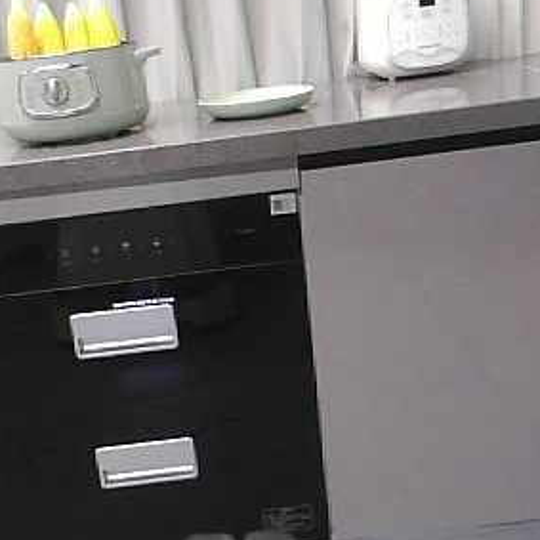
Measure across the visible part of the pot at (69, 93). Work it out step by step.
Real size ≈ 12.6 cm
Endpoints: (65, 54), (75, 139)
Size in the image = √((75 - 65)² + (139 - 54)²) = 86 px
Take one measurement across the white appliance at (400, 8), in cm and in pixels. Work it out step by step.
Real size ≈ 21.2 cm
Endpoints: (355, 8), (468, 8)
Size in the image = 468 - 355 = 113 px
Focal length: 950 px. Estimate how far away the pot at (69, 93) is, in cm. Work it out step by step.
Distance = focal length × real size / size in the image = 950 × 12.6 / 86 = 139.2 cm
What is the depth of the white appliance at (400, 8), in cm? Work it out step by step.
Distance = focal length × real size / size in the image = 950 × 21.2 / 113 = 178.2 cm
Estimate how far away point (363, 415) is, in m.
1.571
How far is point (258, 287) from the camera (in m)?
1.481
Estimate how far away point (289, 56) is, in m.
1.895
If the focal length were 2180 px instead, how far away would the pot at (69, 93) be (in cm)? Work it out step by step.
Distance = focal length × real size / size in the image = 2180 × 12.6 / 86 = 319.4 cm
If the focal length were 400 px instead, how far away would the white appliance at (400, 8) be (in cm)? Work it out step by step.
Distance = focal length × real size / size in the image = 400 × 21.2 / 113 = 75.0 cm
